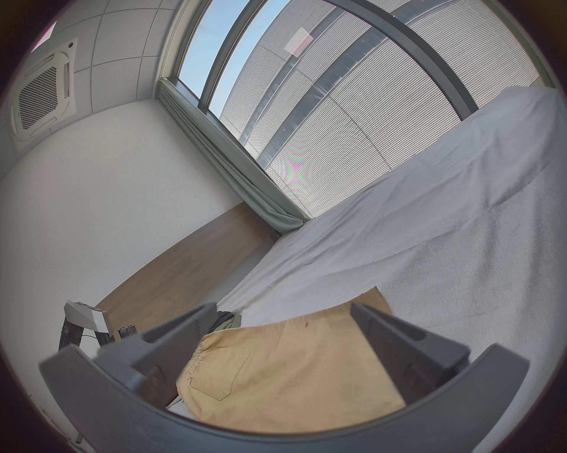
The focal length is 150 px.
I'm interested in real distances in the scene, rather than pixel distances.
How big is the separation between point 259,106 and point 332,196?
36.31 inches

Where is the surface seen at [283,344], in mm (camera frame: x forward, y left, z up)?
(216, -1, -194)

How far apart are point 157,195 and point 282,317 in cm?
124.4

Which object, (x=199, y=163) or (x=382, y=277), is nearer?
(x=382, y=277)

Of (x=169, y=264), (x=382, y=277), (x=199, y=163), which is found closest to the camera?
(x=382, y=277)

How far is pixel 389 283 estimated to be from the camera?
0.196 metres

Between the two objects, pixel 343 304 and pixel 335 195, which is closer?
pixel 343 304

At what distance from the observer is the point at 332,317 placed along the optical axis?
0.210 metres

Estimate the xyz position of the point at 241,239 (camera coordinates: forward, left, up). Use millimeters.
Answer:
(1203, 332, -102)

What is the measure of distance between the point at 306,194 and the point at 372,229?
2.735 ft

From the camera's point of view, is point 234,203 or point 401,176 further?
point 234,203

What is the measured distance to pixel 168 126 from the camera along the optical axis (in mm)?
1244

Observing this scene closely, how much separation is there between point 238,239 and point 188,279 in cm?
47.8

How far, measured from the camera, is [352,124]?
77.0cm

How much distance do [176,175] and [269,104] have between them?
961 millimetres

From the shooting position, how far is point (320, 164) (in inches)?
39.23

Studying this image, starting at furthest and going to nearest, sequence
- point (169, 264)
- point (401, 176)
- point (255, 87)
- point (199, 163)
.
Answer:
point (199, 163), point (255, 87), point (169, 264), point (401, 176)

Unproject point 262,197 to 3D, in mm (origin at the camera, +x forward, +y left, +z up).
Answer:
(1223, 166, 238)

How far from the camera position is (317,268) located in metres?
0.421

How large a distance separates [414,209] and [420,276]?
20.2 cm

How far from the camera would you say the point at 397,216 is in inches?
12.74

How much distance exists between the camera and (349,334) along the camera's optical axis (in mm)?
162

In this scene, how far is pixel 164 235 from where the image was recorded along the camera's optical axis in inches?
35.49
